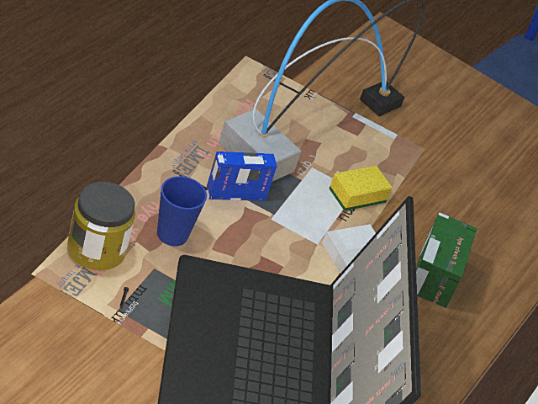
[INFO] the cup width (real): 0.06 m
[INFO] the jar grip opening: 0.09 m
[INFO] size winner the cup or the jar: the jar
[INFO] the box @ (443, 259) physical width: 0.07 m
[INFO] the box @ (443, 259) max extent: 0.14 m
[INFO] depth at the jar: 1.83 m
